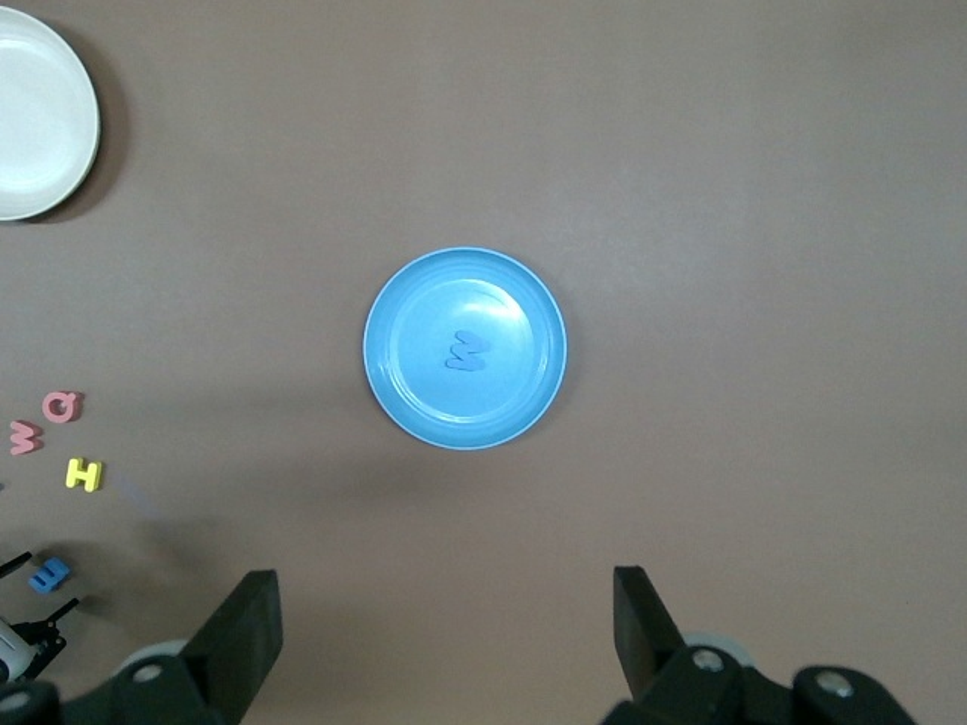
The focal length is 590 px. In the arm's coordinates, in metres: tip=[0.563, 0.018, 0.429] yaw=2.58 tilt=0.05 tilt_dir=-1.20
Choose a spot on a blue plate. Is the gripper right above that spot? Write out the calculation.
Blue plate: at (464, 343)
Going straight down, the gripper lands at: (489, 388)
Offset right in the image ≈ -0.024 m
Offset up in the image ≈ 0.044 m
Image right, in the arm's axes = (cos(yaw), sin(yaw)) = (cos(2.58), sin(2.58)) = (-0.846, 0.533)
Image up, in the arm's axes = (-sin(yaw), cos(yaw)) = (-0.533, -0.846)
Move = offset right × image right + offset up × image up = -0.024 × (-0.846, 0.533) + 0.044 × (-0.533, -0.846) = (-0.003, -0.050) m
Goal = tip + move = (0.563, 0.018) + (-0.003, -0.050) = (0.560, -0.032) m
Distance to move = √((-0.003)² + (-0.050)²) = 0.050 m
Lined up (within 0.02 m)? 0.050 ≥ 0.02, so no
